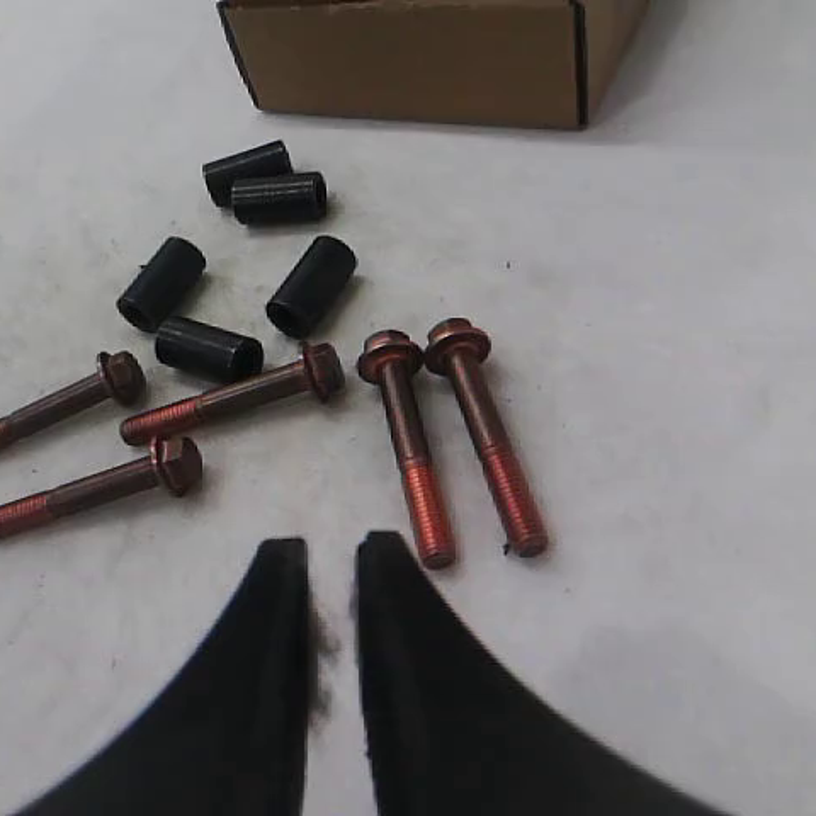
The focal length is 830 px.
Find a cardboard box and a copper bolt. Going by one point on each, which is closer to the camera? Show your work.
Cardboard box: pixel (531, 63), depth ≈ 29.7 cm
Copper bolt: pixel (459, 347), depth ≈ 24.6 cm
Compare the depths: 24.6 < 29.7
Closer: copper bolt
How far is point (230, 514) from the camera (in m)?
0.25
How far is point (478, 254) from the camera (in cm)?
28.8
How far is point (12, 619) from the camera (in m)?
0.24
